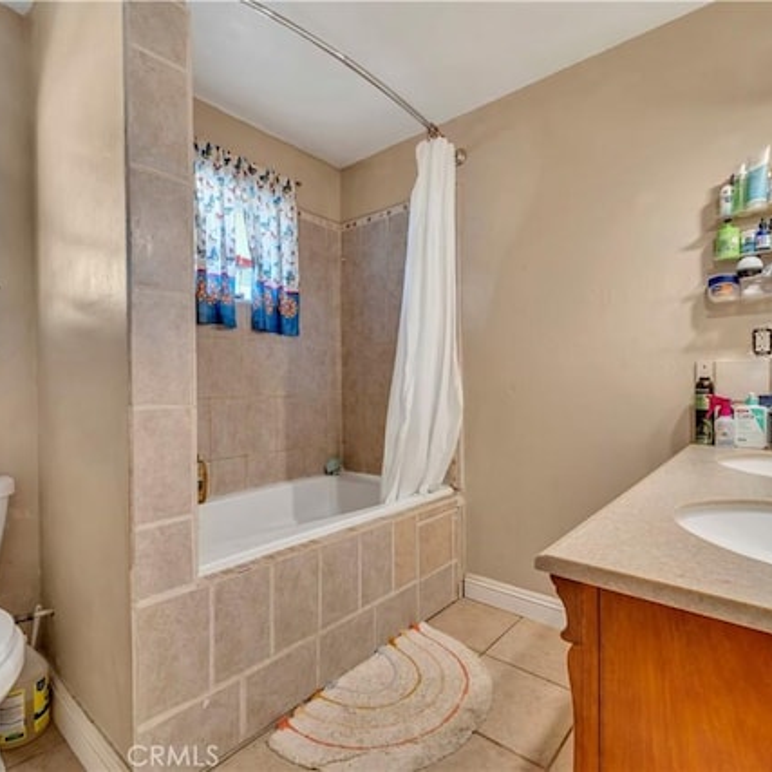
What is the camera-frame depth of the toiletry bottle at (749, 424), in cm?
145.9
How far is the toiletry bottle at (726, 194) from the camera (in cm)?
153.9
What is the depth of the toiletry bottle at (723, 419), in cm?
150.7
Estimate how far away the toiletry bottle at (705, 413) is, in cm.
157.9
